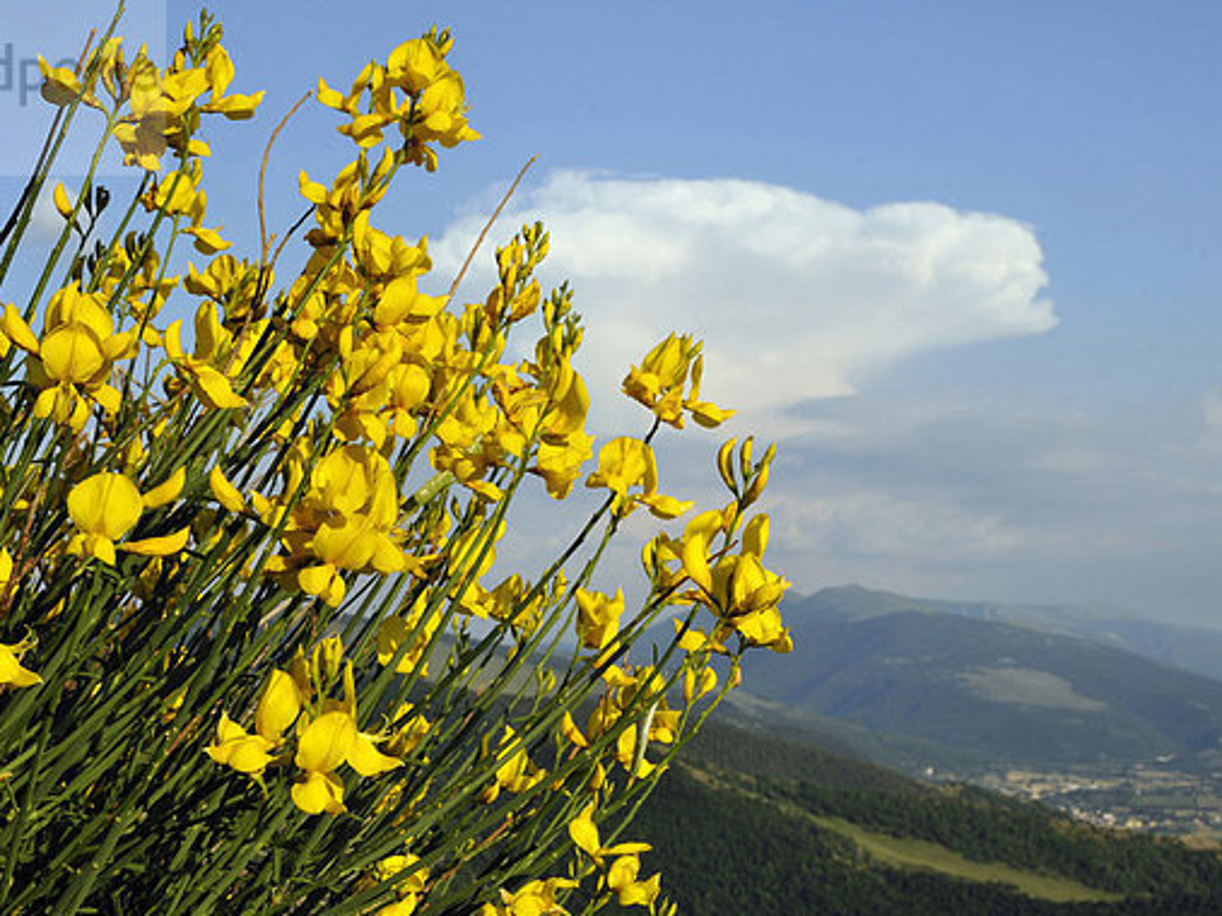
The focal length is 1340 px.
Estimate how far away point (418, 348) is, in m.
0.305
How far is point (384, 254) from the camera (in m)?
0.304
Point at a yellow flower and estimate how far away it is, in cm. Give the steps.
Location: (119, 517)
Opposite edges: (71, 517), (186, 529)
Apparent span = sqrt((186 - 71)^2 + (529 - 517)^2) = 116 px
Physical span: about 2.6 cm
Depth = focal length * physical span / apparent span = 1340 * 2.6 / 116 = 30.0 cm
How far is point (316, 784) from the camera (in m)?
0.299
